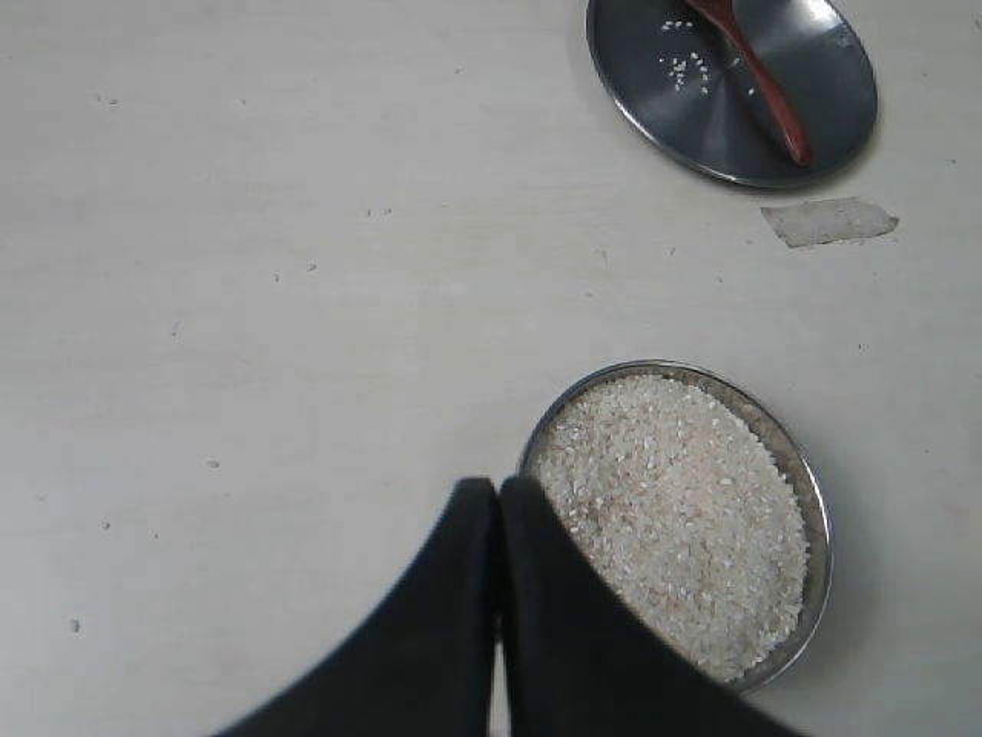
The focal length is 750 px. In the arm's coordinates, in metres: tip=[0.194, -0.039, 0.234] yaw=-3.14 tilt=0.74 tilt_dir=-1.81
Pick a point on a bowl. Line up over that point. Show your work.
Bowl: pixel (809, 489)
Where the gripper would land: (373, 587)
Gap right in the image ≈ 0.188 m
Gap up in the image ≈ 0.043 m
Image right, in the arm's axes = (cos(yaw), sin(yaw)) = (cos(-3.14), sin(-3.14)) = (-1.000, -0.002)
Image up, in the arm's axes = (-sin(yaw), cos(yaw)) = (0.002, -1.000)
Move = gap right * image right + gap up * image up = 0.188 * (-1.000, -0.002) + 0.043 * (0.002, -1.000) = (-0.188, -0.043) m
Target = tip + move = (0.194, -0.039) + (-0.188, -0.043) = (0.006, -0.082) m
Length of the move = sqrt((-0.188)^2 + (-0.043)^2) = 0.193 m
Lined up to begin with (within 0.02 m)? 0.193 >= 0.02, so no
